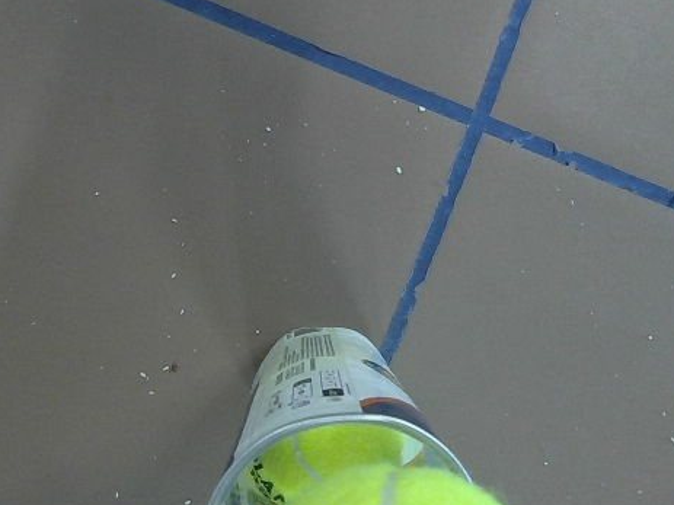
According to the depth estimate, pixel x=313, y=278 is 0.35 m from the camera.
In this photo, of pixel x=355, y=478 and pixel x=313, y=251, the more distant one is pixel x=313, y=251.
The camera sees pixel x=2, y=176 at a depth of 0.34 m.
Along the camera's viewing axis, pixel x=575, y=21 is 0.36 m out.
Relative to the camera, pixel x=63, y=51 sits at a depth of 0.34 m.
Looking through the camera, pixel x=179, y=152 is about 0.35 m away.
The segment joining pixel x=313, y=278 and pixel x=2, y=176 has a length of 0.16 m.
